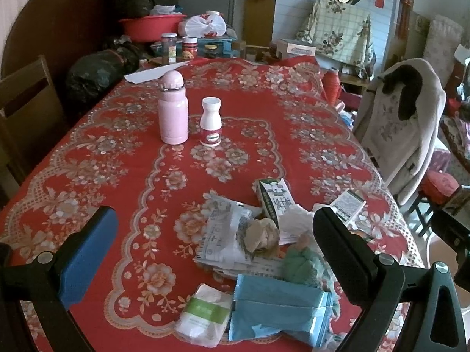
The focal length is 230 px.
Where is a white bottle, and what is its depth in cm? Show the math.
Pixel: (211, 122)
Endpoints: (210, 96), (210, 147)
Size in pixels = 147 - 96 = 51 px
True size ≈ 11.4 cm
Depth = focal length · true size / size in pixels = 230 · 11.4 / 51 = 51.4 cm
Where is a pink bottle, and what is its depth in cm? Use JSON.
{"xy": [173, 112], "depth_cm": 49.4}
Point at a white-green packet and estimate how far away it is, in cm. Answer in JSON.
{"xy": [207, 313], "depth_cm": 22.5}
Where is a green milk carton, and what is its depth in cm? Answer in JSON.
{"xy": [274, 199], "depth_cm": 36.1}
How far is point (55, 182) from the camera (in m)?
0.41
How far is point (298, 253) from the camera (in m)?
0.26
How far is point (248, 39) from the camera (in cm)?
264.6
